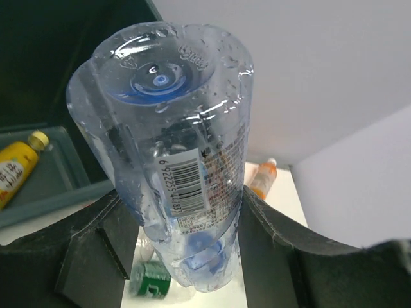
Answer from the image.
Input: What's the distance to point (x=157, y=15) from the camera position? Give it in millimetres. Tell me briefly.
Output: Point (x=157, y=15) sits 362 millimetres from the camera.
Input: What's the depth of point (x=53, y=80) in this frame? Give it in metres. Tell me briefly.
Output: The depth of point (x=53, y=80) is 0.455 metres.
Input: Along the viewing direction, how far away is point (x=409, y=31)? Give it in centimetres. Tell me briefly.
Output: Measured from the camera, point (x=409, y=31) is 55.5 centimetres away.
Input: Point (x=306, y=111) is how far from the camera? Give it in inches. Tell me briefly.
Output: The estimated depth of point (x=306, y=111) from the camera is 29.7 inches.
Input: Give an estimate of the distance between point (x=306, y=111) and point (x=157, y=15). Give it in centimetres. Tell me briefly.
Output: Measured in 3D, the distance from point (x=306, y=111) to point (x=157, y=15) is 51.7 centimetres.
